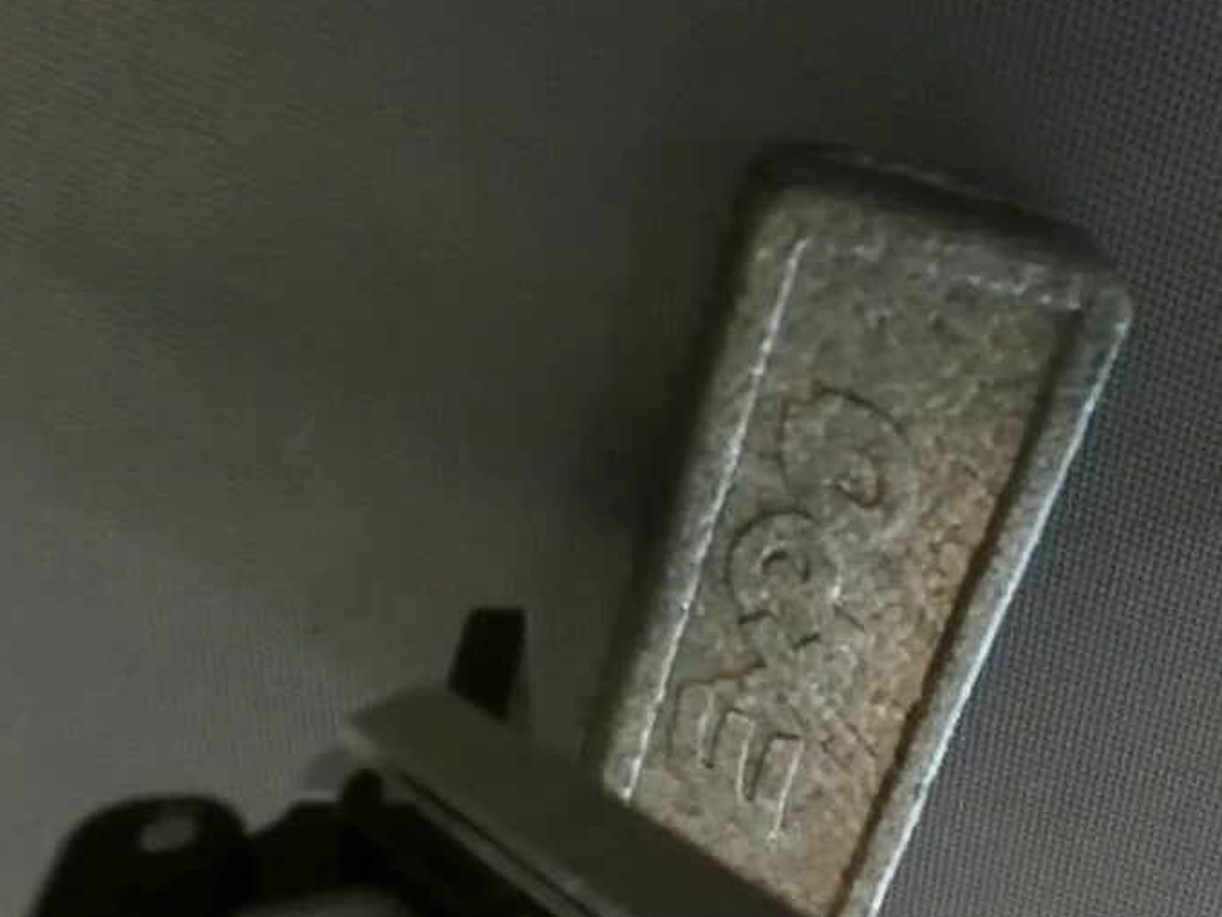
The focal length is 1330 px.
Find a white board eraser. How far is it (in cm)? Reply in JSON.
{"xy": [859, 503], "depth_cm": 17.7}
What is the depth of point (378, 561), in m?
0.222
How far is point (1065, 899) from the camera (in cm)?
24.9
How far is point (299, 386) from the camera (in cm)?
20.7
